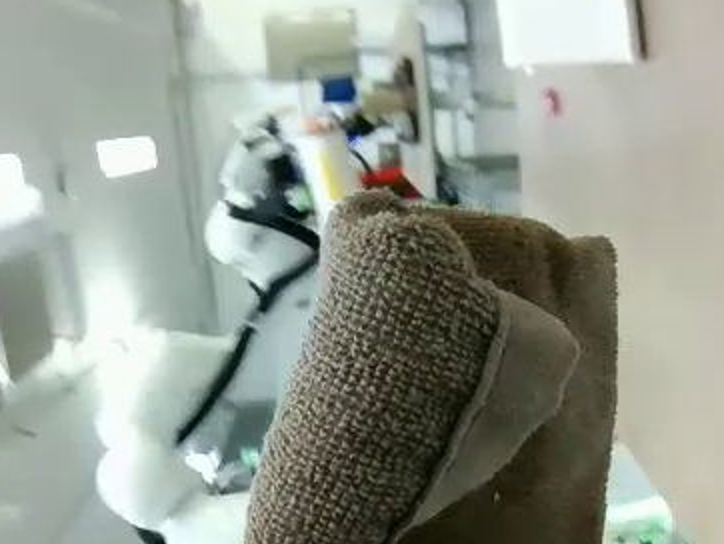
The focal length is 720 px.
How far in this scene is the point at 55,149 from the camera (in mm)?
3479

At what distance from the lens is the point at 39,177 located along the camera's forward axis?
329.3cm

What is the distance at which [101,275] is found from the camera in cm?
386.4

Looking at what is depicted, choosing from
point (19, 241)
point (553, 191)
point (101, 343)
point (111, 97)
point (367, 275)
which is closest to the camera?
point (367, 275)

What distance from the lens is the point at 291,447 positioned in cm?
12.4

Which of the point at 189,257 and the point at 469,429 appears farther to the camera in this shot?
the point at 189,257

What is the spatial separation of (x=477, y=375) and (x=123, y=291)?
4291 mm

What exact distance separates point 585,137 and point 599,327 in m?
0.569

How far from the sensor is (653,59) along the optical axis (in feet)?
1.637

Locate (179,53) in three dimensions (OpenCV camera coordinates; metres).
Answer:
(-1.390, -1.741, 5.449)

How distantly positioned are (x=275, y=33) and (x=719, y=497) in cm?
543.1

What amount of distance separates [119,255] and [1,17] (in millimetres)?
1618

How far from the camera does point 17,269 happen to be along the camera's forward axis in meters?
2.990

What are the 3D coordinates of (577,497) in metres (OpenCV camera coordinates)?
(0.053, 0.052, 0.165)

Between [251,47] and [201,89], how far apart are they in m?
0.511

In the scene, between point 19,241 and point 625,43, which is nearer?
point 625,43

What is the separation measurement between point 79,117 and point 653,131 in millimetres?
3802

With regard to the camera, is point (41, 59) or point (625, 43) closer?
point (625, 43)

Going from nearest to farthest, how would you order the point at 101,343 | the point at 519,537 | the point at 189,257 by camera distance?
the point at 519,537, the point at 101,343, the point at 189,257

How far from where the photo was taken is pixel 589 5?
51.3 centimetres

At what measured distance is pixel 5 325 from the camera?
111.70 inches

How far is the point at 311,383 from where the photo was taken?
0.124 metres

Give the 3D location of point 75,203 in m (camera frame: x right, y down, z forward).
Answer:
(-1.504, -0.387, 3.655)
